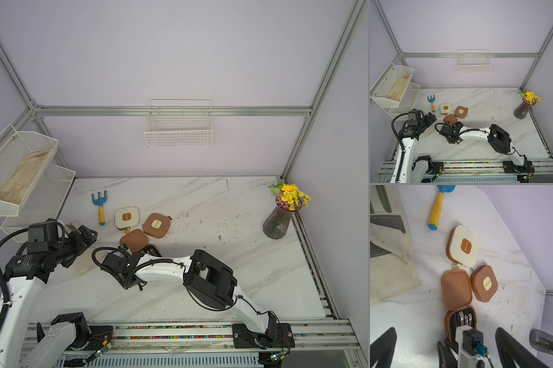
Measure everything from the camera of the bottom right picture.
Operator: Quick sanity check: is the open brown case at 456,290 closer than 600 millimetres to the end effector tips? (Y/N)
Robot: Y
